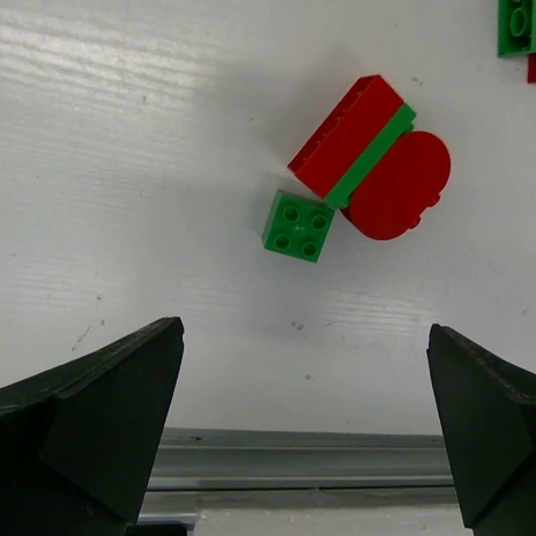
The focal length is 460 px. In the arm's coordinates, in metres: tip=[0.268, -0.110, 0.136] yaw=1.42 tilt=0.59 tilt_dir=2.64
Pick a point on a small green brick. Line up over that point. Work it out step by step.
Small green brick: pixel (298, 225)
Where the gripper would land: (266, 248)
Gap right in the image ≈ 0.017 m
Gap up in the image ≈ 0.012 m
Image right, in the arm's axes = (cos(yaw), sin(yaw)) = (cos(1.42), sin(1.42)) = (0.150, 0.989)
Image up, in the arm's axes = (-sin(yaw), cos(yaw)) = (-0.989, 0.150)
Move = gap right · image right + gap up · image up = 0.017 · (0.150, 0.989) + 0.012 · (-0.989, 0.150) = (-0.009, 0.019) m
New position = tip + move = (0.268, -0.110) + (-0.009, 0.019) = (0.259, -0.091) m
Distance to move = √((-0.009)² + 0.019²) = 0.021 m
Lined up before moving (within 0.02 m)? 0.021 ≥ 0.02, so no
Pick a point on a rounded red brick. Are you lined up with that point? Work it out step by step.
Rounded red brick: pixel (400, 191)
Where the gripper would land: (266, 248)
Gap right in the image ≈ 0.070 m
Gap up in the image ≈ 0.032 m
Image right, in the arm's axes = (cos(yaw), sin(yaw)) = (cos(1.42), sin(1.42)) = (0.150, 0.989)
Image up, in the arm's axes = (-sin(yaw), cos(yaw)) = (-0.989, 0.150)
Move = gap right · image right + gap up · image up = 0.070 · (0.150, 0.989) + 0.032 · (-0.989, 0.150) = (-0.021, 0.074) m
New position = tip + move = (0.268, -0.110) + (-0.021, 0.074) = (0.247, -0.036) m
Distance to move = √((-0.021)² + 0.074²) = 0.077 m
Lined up (within 0.02 m)? 0.077 ≥ 0.02, so no
